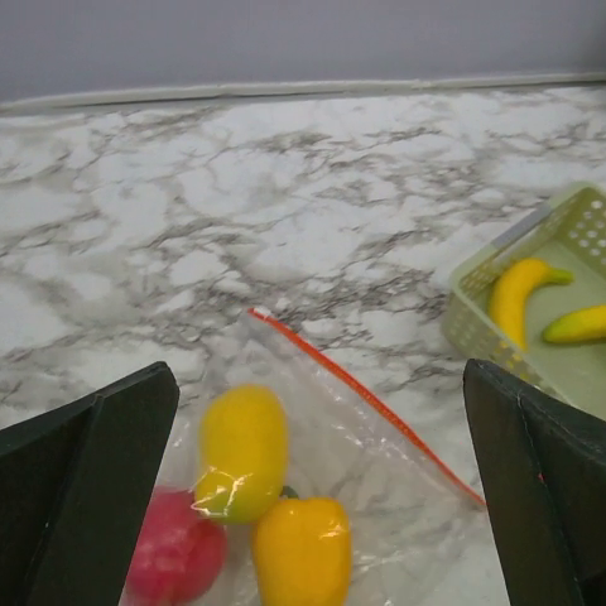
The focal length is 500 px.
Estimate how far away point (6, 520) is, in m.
0.073
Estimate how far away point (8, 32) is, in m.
0.554
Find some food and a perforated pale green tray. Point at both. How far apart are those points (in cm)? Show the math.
Food: pixel (244, 428), depth ≈ 35.2 cm
Perforated pale green tray: pixel (583, 232), depth ≈ 52.4 cm
Difference across the image ≈ 36.7 cm
Depth difference = 52.4 − 35.2 = 17.2 cm
Total distance = √(difference across the image² + depth difference²) = √(36.7² + 17.2²) = 40.5 cm
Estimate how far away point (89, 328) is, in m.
0.462
